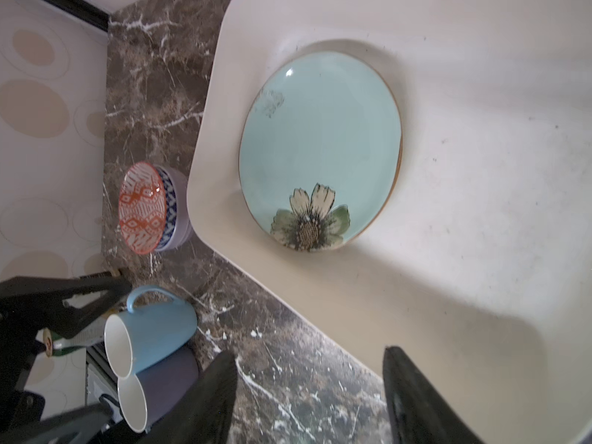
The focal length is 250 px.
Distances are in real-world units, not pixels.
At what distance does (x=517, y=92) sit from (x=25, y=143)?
81.8cm

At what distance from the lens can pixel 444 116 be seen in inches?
8.31

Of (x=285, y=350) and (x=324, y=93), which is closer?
(x=324, y=93)

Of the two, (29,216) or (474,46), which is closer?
(474,46)

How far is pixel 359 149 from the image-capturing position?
25.3 cm

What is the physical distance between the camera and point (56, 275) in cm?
62.3

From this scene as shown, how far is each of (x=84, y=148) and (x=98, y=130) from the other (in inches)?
2.05

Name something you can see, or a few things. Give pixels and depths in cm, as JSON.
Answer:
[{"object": "orange-patterned bowl", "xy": [148, 208], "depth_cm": 40.1}, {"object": "teal flower-painted plate", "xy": [320, 147], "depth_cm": 28.1}]

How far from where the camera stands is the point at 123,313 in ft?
1.18

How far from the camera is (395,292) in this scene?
24.2 centimetres

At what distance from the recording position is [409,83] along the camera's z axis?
0.23 meters

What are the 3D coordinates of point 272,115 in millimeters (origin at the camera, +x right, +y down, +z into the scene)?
(-27, -120, 301)

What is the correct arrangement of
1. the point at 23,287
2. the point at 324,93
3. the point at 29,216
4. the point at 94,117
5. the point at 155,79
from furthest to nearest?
the point at 94,117, the point at 29,216, the point at 155,79, the point at 324,93, the point at 23,287

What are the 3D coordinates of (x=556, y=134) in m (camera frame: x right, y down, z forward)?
(0.193, -0.060, 0.171)

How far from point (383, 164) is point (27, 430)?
0.928ft

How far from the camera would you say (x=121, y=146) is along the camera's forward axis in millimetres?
550

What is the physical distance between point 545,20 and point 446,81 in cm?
6.9

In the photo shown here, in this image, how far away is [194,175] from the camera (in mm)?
297
